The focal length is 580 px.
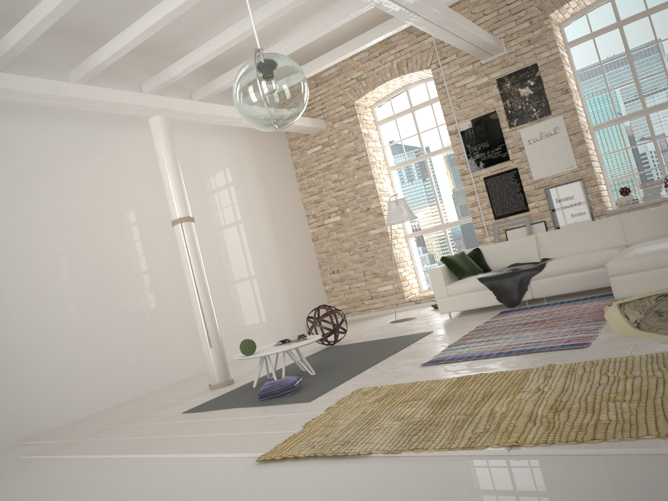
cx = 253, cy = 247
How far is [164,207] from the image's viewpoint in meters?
8.34

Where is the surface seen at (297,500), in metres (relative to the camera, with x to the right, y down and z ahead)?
(0.20, 1.14, 2.61)

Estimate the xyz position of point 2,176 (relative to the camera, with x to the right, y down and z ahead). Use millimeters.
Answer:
(-2832, -802, 6565)

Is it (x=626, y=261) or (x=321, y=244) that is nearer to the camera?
(x=626, y=261)

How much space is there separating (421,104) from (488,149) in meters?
1.76

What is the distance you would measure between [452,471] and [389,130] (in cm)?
883

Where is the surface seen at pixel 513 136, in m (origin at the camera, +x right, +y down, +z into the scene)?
(3.87, -1.66, 8.67)

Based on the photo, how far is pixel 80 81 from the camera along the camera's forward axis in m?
7.54

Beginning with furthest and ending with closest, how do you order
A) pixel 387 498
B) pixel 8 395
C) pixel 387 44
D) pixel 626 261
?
pixel 387 44 → pixel 8 395 → pixel 626 261 → pixel 387 498

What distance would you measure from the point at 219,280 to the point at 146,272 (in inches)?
55.2

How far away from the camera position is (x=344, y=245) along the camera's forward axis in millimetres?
10623

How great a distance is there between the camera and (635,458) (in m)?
2.20

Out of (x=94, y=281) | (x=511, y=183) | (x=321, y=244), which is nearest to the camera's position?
(x=94, y=281)

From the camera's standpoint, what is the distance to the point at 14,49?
6313 mm

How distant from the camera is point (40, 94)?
6167 mm

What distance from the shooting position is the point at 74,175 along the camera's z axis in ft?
24.0

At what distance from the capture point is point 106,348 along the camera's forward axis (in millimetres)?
7065

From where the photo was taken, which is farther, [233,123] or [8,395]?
[233,123]

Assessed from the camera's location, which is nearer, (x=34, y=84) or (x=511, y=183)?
(x=34, y=84)

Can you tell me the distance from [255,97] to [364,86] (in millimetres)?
6988

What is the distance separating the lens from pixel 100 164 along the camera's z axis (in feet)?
25.1

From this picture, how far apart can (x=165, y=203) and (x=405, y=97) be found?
4894mm

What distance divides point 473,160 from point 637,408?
692 cm
